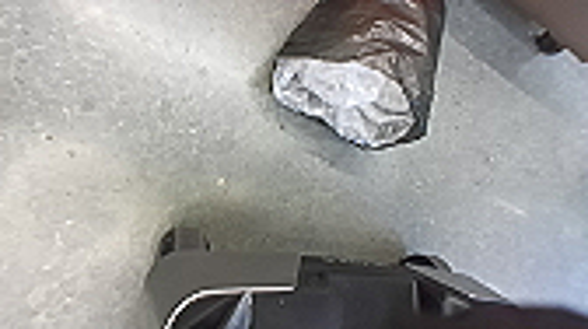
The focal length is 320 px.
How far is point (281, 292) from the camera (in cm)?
40.7
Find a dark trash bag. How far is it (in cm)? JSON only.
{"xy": [376, 40], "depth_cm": 51.8}
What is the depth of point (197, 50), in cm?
63.1
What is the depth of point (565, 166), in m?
1.167
